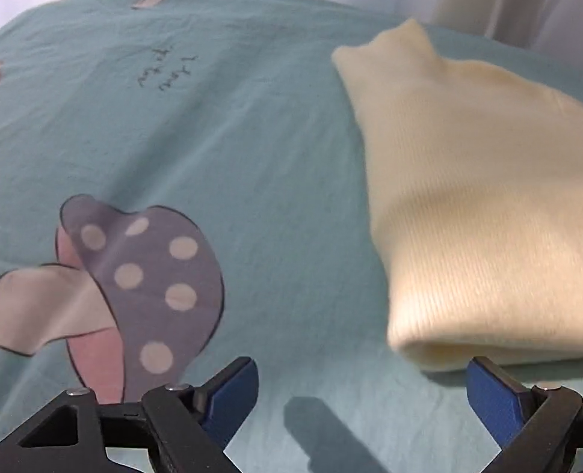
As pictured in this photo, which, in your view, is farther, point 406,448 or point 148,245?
point 148,245

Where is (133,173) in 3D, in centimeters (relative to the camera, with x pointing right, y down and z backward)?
(-10.3, -4.0, -27.8)

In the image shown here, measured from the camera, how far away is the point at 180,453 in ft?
0.237

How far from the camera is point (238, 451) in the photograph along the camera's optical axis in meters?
0.171

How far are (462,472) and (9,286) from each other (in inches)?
9.78

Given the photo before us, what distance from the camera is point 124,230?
246 mm

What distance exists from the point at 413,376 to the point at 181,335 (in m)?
0.109

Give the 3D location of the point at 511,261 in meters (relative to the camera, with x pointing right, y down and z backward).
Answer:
(0.095, 0.010, -0.179)

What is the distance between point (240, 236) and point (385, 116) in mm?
110

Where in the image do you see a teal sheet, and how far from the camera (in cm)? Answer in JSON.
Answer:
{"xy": [251, 141], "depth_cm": 30.1}

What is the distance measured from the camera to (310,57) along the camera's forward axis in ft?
1.266

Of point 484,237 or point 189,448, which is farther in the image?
point 484,237

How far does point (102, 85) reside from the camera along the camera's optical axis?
14.01 inches

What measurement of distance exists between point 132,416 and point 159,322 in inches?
4.85

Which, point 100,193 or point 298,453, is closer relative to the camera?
point 298,453

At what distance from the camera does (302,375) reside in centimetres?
19.4

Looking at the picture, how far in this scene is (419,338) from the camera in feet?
0.557

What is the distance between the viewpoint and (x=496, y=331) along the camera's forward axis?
0.165 metres
